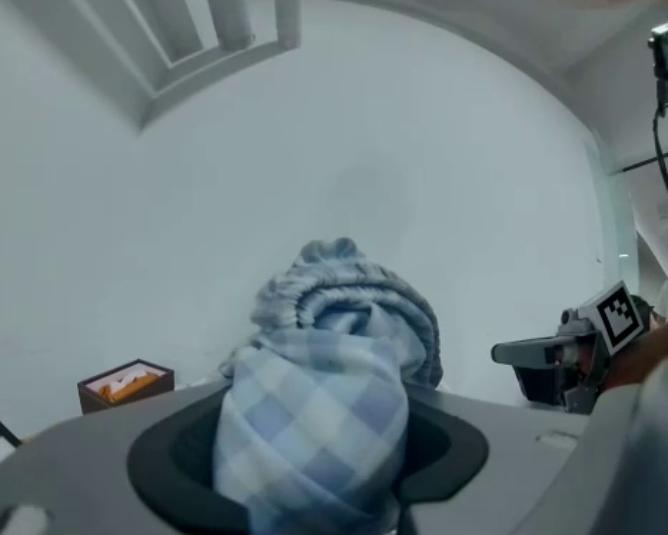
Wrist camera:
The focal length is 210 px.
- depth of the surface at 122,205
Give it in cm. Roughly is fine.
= 51
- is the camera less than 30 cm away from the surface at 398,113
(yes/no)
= No.
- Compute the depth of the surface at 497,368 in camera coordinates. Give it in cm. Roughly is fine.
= 67
